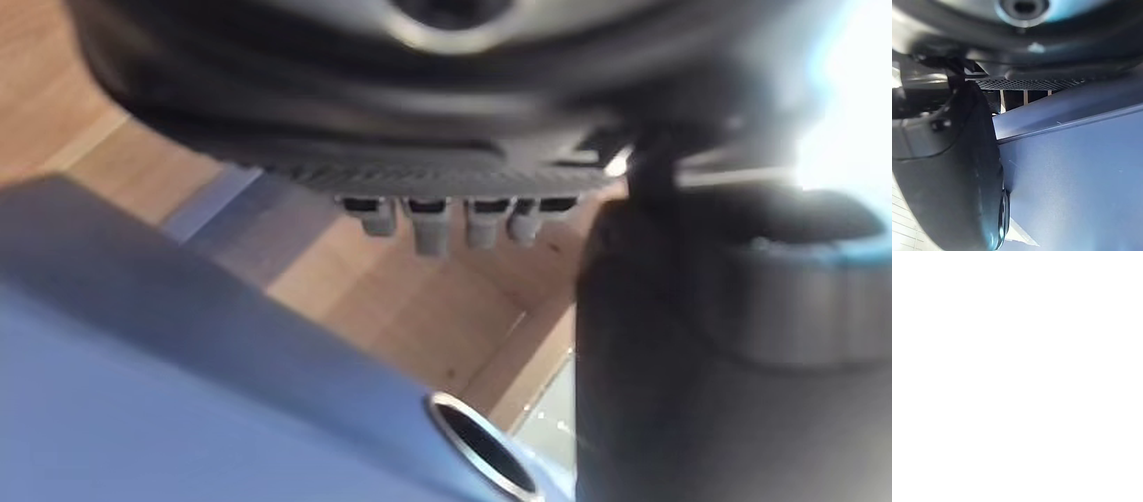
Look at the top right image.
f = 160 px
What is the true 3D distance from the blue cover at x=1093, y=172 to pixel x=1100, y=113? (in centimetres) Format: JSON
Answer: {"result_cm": 3.2}
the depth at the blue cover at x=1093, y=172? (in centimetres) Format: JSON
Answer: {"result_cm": 7.6}
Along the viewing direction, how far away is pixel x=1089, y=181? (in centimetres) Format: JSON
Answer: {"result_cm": 8.0}
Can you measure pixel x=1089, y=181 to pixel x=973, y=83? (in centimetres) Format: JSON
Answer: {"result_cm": 7.2}
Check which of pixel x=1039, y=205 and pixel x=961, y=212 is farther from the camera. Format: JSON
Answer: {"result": "pixel x=1039, y=205"}
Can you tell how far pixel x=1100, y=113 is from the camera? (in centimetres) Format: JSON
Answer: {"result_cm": 5.9}
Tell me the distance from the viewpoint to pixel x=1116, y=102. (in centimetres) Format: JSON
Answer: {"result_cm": 6.1}
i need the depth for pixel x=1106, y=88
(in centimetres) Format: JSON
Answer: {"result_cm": 6.9}
